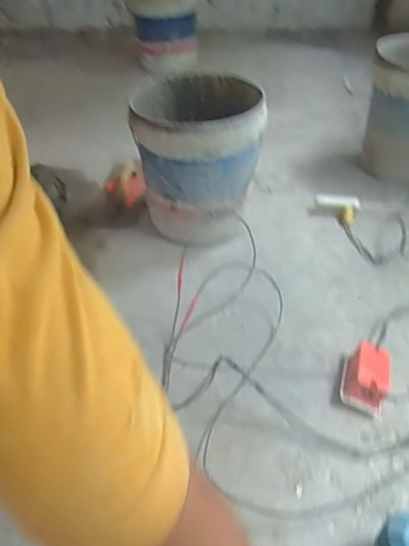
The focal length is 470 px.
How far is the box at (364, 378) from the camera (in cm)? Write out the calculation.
Edges: (364, 340), (364, 413)
Physical size ≈ 12.8 cm
Apparent size = 413 - 340 = 73 px
Distance from the camera = focal length × physical size / apparent size = 470 × 12.8 / 73 = 82.4 cm
